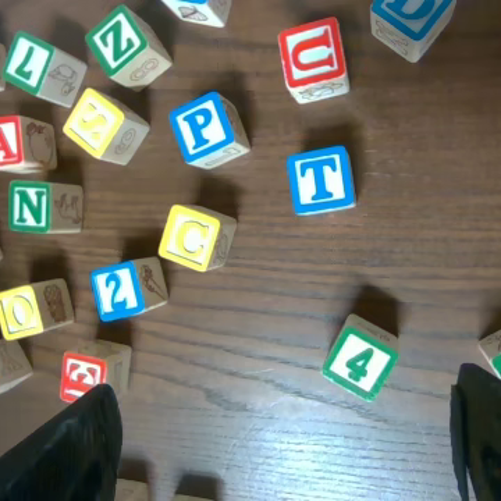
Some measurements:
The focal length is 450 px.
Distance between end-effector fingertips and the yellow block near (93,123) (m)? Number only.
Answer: 0.214
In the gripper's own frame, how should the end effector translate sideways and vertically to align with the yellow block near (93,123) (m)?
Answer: 0.102 to the left, then 0.030 up
